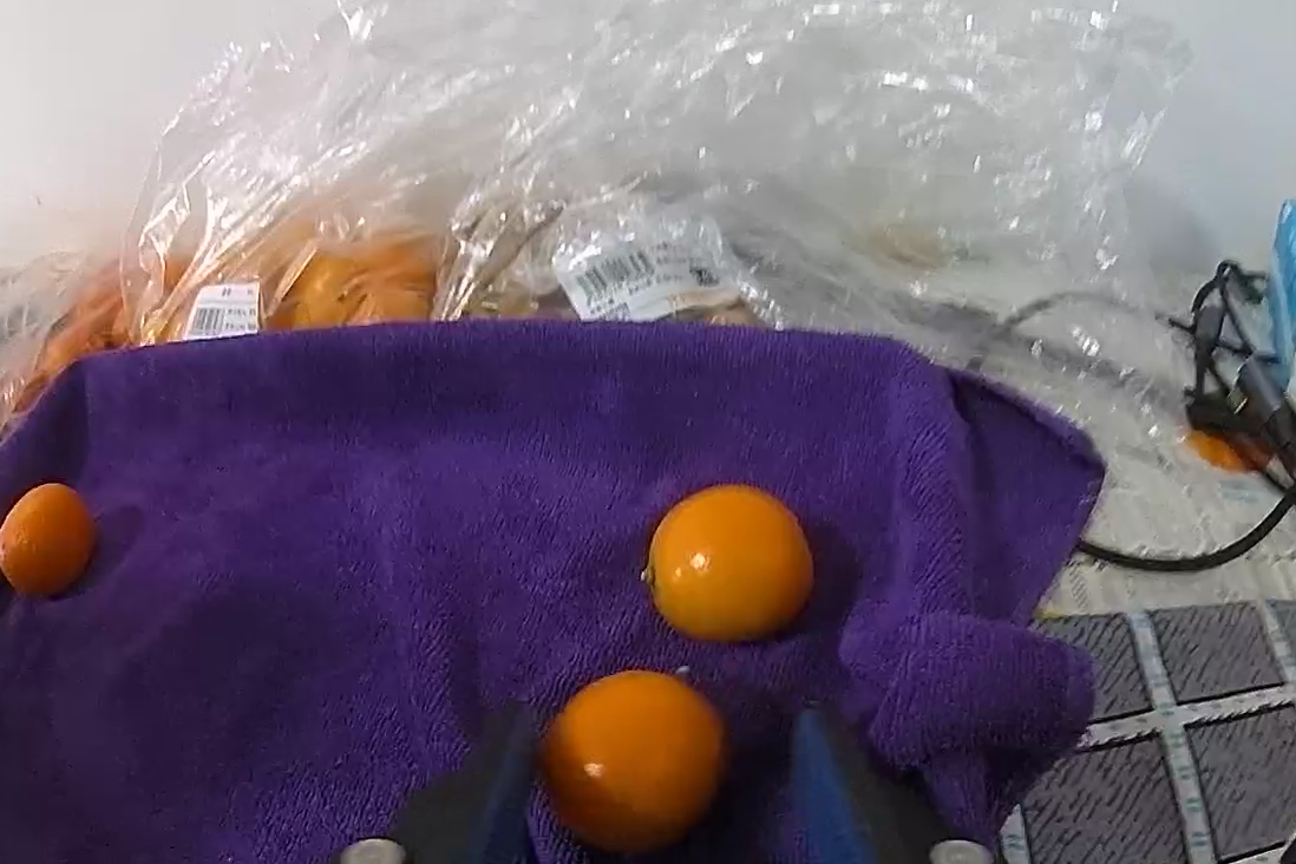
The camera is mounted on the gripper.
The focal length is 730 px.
Query: If this photo were converted to a disparity image with closer points shown lighter, which would be darker, the smaller orange at (45, 543) or the small orange fruit at (635, 751)?
Result: the smaller orange
Query: If I poke the smaller orange at (45, 543) on its left side, will it slide toward the centre of the photo?
Result: yes
Query: If the rule is 'grab the small orange fruit at (635, 751) unless it is farther from the camera than the smaller orange at (45, 543)', should the small orange fruit at (635, 751) be grabbed?
Result: yes
Query: Keeping the small orange fruit at (635, 751) visible while masking the smaller orange at (45, 543), from which side of the image should a card slide in: left or right?
Result: left
